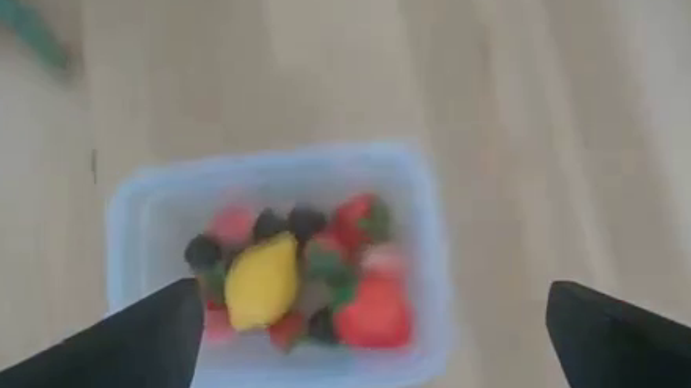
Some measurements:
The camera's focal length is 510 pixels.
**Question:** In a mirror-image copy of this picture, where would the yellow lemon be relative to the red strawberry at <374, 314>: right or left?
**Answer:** Right.

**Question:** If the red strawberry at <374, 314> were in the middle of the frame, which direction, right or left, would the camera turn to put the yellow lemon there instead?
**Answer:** Left.

